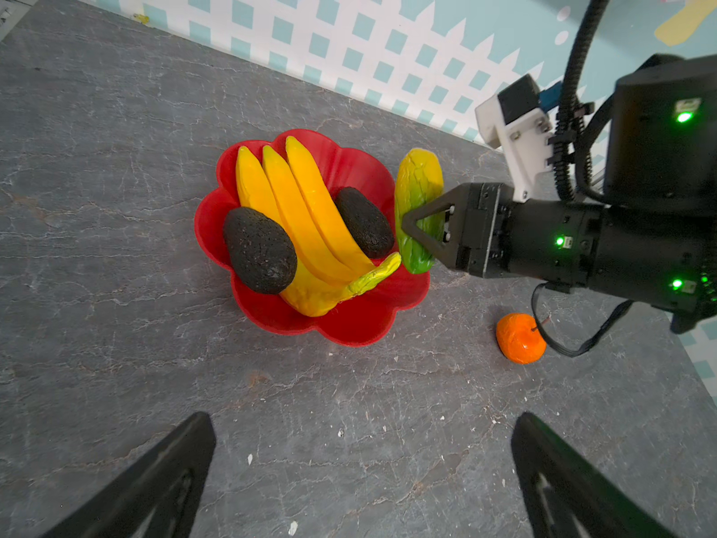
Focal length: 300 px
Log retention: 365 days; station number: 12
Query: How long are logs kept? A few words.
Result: 365 days
Query: If you measured straight from the spot at pixel x=75, y=75 to the small orange at x=522, y=337 with a ruler, what would you get? Tell me briefly.
Result: Close to 606mm.
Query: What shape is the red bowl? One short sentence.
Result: The red bowl is shaped like a flower with a scalloped rim.
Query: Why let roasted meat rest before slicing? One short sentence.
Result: Resting helps the meat keep its juices when it is cut.
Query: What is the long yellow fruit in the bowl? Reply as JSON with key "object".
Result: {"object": "bananas"}
Query: distance from camera to the spot at pixel x=388, y=212? Tell me briefly.
Result: Roughly 396mm.
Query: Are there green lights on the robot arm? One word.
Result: Yes
